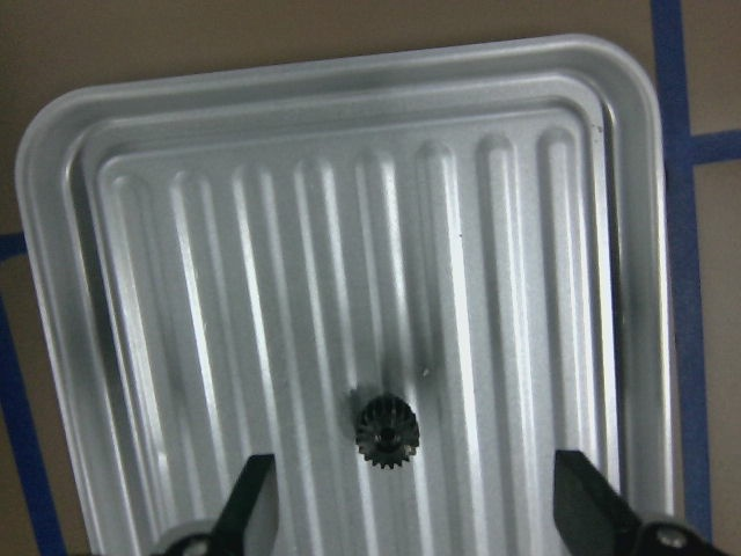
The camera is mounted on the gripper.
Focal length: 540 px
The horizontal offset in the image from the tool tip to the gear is 0.7 cm left.
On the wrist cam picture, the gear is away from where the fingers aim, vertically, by 0.5 cm up.
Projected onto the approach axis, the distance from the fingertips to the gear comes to 2.0 cm.
